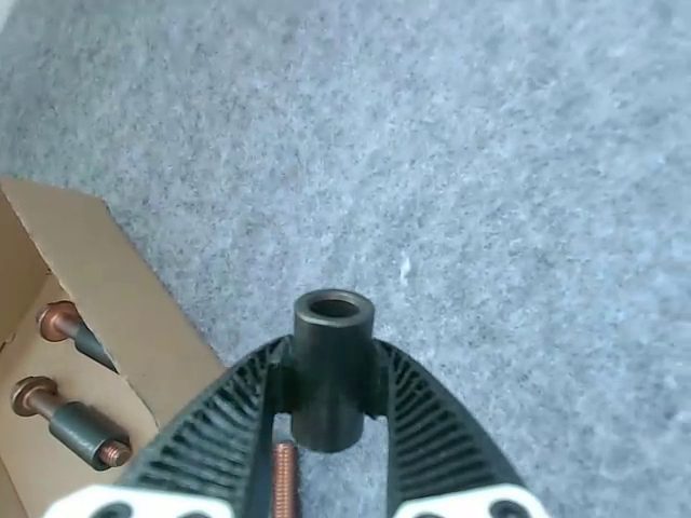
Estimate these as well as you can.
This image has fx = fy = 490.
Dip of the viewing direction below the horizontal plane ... 62 degrees
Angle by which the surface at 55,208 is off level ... 90 degrees
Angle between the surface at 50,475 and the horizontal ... 0 degrees
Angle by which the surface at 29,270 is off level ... 89 degrees
